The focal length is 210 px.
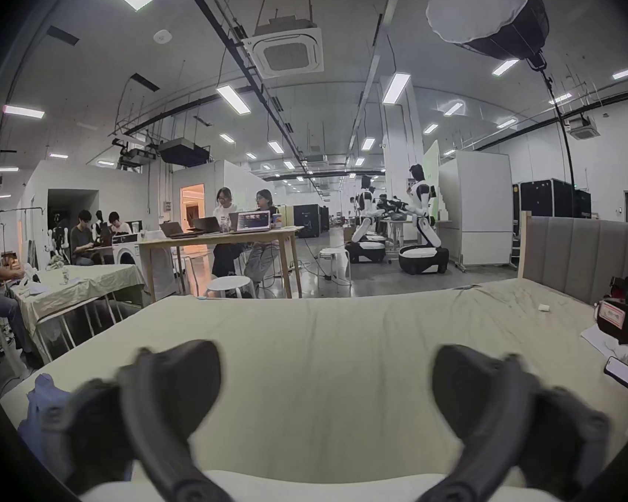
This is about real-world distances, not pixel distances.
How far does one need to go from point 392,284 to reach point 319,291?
0.890 metres

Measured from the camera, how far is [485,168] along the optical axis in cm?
221.8

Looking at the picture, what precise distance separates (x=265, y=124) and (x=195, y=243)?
22.794 feet

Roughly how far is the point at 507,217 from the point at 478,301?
280.7 centimetres

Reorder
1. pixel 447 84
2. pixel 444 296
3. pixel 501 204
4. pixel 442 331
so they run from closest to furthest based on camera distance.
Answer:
pixel 442 331
pixel 444 296
pixel 501 204
pixel 447 84

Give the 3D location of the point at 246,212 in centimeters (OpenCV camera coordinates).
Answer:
(-63.4, -36.0, 189.5)

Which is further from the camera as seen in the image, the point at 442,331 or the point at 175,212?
the point at 175,212

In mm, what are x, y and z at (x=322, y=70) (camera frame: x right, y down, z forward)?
(93, -2839, 2517)

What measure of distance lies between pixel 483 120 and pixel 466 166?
235.64 inches

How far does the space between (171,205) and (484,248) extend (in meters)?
8.689

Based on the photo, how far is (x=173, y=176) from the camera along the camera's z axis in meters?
6.307

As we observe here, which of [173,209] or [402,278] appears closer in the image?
[402,278]

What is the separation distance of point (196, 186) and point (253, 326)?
725.3 centimetres

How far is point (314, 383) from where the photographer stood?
15.83 inches

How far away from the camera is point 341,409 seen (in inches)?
12.64

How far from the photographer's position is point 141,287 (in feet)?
4.791

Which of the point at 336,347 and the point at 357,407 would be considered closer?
the point at 357,407

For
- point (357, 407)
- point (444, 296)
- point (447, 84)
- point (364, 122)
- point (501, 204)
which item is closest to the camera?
point (357, 407)

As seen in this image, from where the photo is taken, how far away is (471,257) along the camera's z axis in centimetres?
251.0

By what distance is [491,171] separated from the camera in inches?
86.32

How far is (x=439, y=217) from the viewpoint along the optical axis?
3.010m

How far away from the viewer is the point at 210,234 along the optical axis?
1.824m

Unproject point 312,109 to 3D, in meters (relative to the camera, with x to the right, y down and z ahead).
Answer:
(-0.101, -4.919, 6.267)
